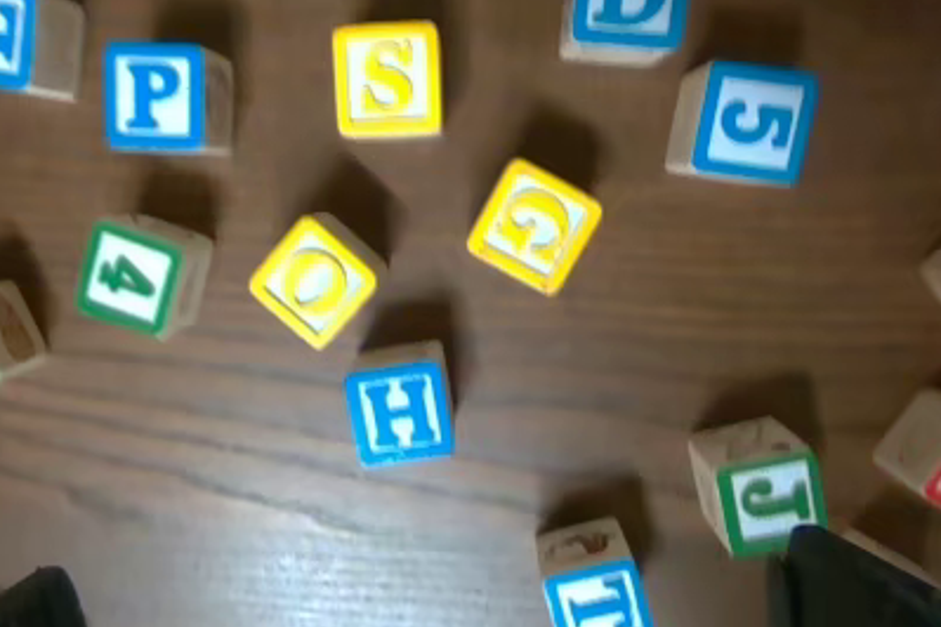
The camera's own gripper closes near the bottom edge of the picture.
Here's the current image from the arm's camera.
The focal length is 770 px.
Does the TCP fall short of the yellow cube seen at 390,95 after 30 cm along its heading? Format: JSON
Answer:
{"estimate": false}
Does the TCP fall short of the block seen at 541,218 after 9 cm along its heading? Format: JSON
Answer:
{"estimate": true}
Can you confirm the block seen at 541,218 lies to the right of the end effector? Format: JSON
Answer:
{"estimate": true}
